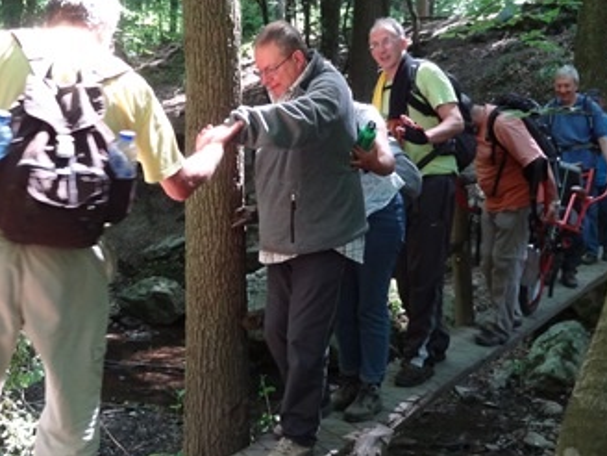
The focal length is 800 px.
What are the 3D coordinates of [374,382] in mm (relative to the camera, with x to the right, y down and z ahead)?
(391, 850, 4521)

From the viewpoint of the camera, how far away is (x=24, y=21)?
591 inches

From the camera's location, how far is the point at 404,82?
15.8 feet

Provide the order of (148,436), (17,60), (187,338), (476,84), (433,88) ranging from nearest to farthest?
(17,60), (187,338), (433,88), (148,436), (476,84)

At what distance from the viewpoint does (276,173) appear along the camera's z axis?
11.8 feet

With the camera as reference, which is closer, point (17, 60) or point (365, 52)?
point (17, 60)

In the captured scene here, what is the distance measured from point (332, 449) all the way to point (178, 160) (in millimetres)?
1846

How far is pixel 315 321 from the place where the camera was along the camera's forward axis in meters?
3.63

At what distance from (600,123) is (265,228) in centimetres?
504

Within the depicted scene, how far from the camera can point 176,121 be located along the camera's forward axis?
14.0 m

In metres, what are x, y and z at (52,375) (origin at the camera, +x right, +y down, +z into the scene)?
(-0.81, 0.48, 2.62)

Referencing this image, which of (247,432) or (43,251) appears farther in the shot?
(247,432)

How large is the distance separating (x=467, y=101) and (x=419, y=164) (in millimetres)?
520

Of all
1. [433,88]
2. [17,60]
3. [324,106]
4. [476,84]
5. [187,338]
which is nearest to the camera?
[17,60]

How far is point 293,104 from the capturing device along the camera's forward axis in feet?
10.5

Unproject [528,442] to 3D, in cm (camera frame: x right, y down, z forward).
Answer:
(180, 171, 664)

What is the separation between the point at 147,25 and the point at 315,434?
1813 cm

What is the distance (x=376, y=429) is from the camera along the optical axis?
419 cm

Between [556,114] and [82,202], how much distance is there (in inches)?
244

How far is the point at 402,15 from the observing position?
20.6 m

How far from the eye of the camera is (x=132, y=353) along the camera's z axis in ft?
30.9

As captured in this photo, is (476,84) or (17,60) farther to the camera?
(476,84)

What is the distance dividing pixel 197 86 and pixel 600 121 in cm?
509
